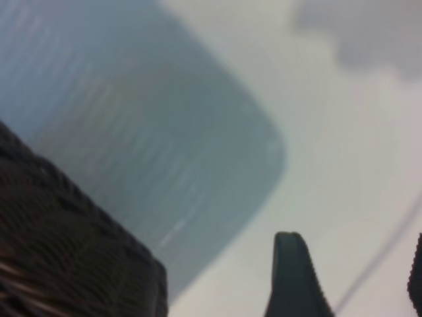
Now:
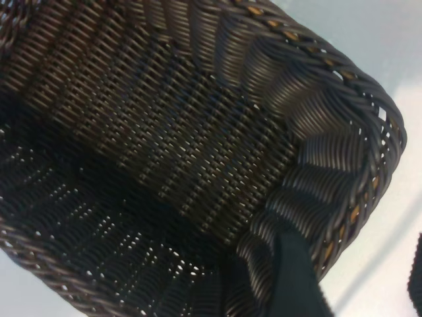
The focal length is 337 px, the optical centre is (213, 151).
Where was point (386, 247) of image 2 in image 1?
[385, 249]
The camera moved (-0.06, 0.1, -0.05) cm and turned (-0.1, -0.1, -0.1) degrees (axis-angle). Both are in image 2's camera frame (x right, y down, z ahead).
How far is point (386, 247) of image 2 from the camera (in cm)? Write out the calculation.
Same point in image 1: (385, 249)
Lens distortion: small
With the camera's turn undone = (385, 249) rotated by (0.1, 0.1, 0.1) degrees = (385, 249)
Disparity in y = 249 − 247 = 2 px, too small to triangulate
Estimated depth ≈ 26.7 cm
